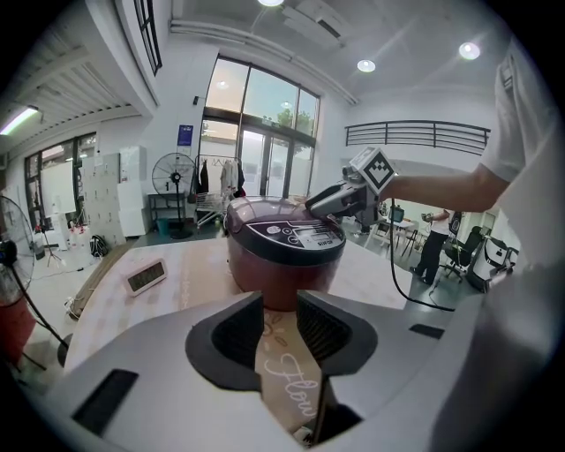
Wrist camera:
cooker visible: true
